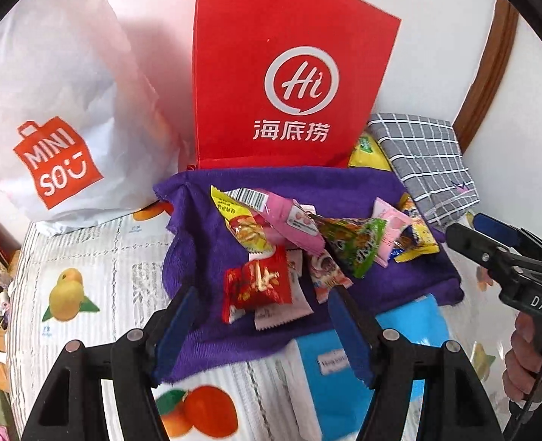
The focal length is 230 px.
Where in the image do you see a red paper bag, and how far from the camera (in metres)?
[289,75], 0.204 metres

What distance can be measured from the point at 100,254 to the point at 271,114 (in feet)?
0.824

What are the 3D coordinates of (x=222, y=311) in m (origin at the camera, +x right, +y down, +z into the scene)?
(-0.044, 0.081, 0.195)

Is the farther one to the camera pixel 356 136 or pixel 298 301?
pixel 356 136

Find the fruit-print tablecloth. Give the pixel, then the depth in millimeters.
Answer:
(78, 268), 193 millimeters

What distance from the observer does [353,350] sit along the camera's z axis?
0.250 ft

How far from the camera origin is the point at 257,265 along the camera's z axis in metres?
0.193

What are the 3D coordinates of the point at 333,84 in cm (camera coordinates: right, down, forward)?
(7.0, -15.1, 22.2)

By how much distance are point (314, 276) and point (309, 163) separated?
15.6 centimetres

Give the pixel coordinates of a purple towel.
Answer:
[198,238]

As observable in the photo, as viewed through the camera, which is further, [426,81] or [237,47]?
[426,81]

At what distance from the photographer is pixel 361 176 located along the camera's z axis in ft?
1.092

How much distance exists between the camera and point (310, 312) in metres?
0.196

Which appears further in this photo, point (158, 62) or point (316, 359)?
point (158, 62)

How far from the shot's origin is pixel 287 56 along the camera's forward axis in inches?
7.35

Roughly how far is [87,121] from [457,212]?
21.43 inches

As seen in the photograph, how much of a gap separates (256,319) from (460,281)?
0.870 feet

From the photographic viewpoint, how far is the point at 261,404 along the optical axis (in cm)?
15.2

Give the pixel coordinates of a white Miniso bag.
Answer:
(51, 117)

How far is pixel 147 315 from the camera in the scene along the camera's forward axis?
0.602ft

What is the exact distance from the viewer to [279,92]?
219 millimetres
